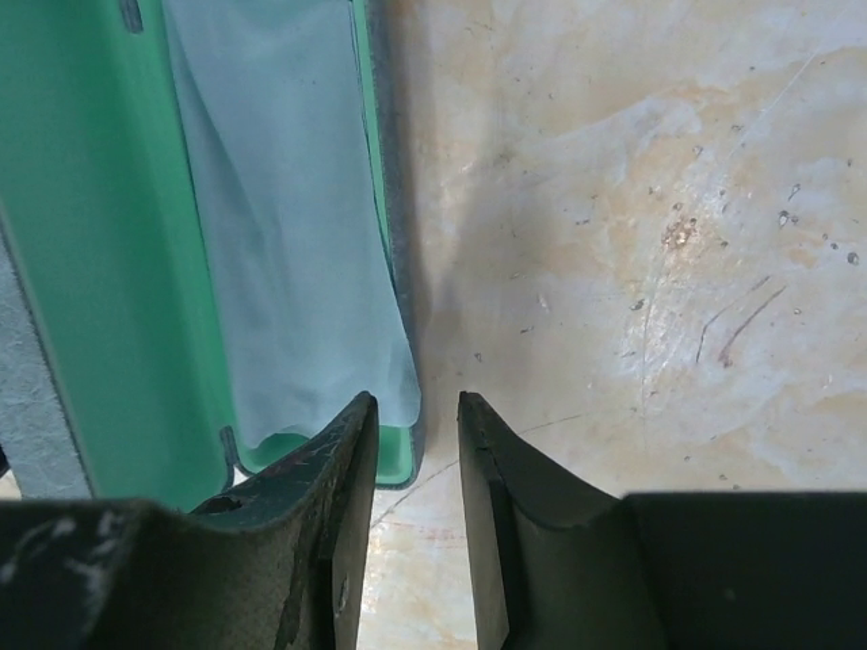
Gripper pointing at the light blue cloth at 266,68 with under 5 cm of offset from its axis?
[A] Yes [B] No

B

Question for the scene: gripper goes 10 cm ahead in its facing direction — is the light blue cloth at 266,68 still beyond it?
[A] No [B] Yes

A

